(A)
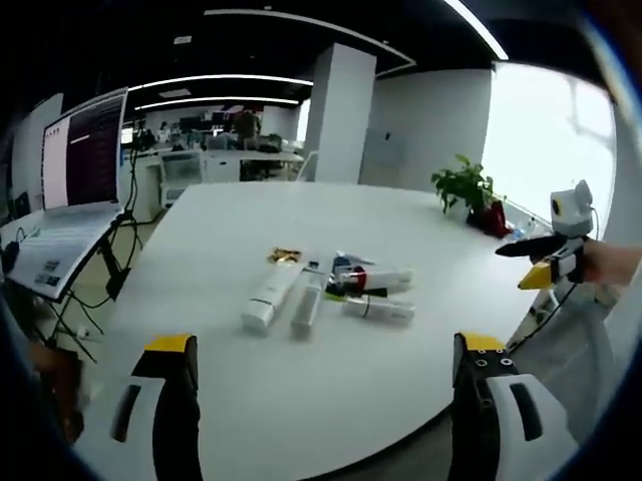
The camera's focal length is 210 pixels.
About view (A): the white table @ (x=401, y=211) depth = 0.947 metres
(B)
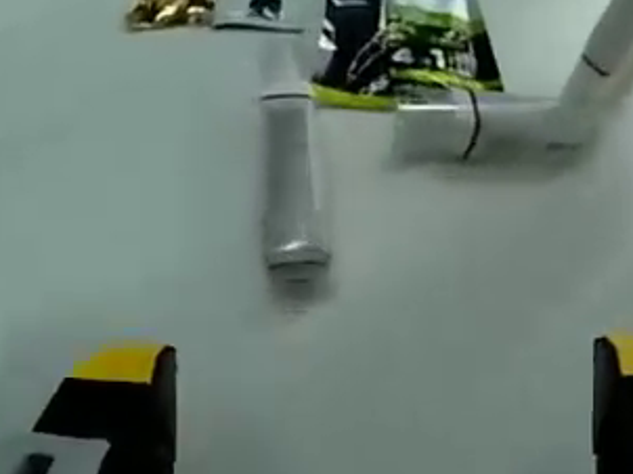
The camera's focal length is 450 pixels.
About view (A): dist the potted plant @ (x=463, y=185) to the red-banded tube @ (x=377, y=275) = 0.855 metres
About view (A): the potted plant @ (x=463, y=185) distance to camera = 0.886 metres
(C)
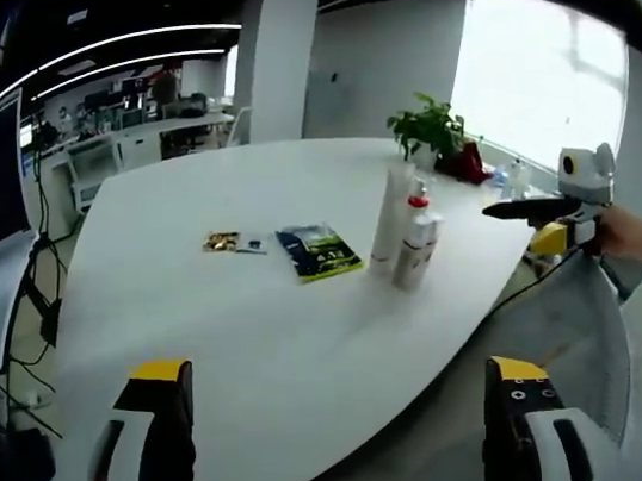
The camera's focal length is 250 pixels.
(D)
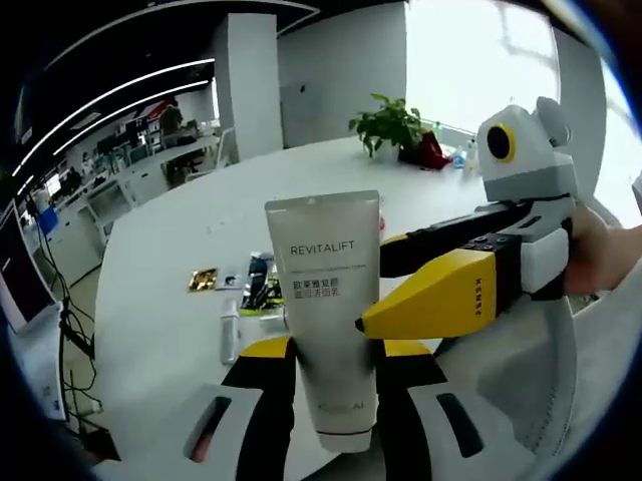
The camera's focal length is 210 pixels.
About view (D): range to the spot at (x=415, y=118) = 0.875 metres
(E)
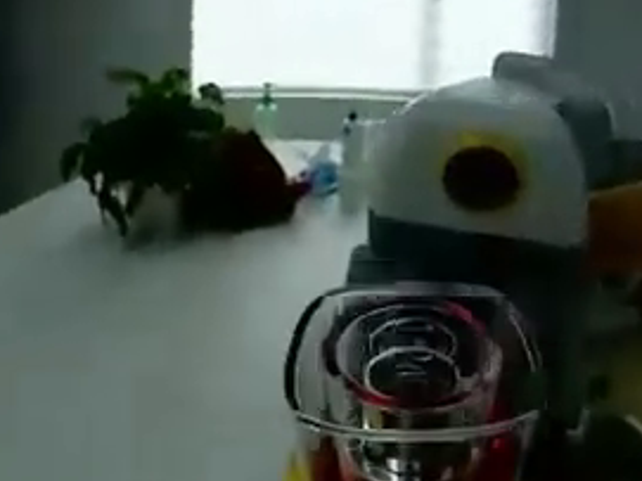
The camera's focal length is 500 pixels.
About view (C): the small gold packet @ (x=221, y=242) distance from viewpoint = 0.461 metres
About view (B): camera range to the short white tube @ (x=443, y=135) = 0.212 metres
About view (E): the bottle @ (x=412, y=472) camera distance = 0.075 metres
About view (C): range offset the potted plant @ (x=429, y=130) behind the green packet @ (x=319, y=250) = 0.486 metres
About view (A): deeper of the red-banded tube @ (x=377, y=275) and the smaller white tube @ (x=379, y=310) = the red-banded tube
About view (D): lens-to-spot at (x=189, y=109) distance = 4.210 metres
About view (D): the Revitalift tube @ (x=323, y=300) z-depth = 0.096 metres
